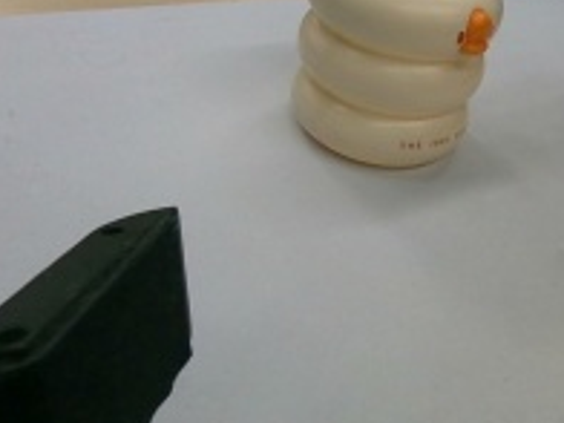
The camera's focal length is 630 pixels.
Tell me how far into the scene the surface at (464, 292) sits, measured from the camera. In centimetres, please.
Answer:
27.4 centimetres
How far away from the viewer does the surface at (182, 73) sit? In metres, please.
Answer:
0.397 metres
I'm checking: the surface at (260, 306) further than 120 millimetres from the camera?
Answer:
yes
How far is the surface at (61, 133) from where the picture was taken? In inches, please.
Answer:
13.2 inches
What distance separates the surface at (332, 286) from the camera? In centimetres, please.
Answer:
27.1 centimetres
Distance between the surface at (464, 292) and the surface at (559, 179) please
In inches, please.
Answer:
4.9 inches
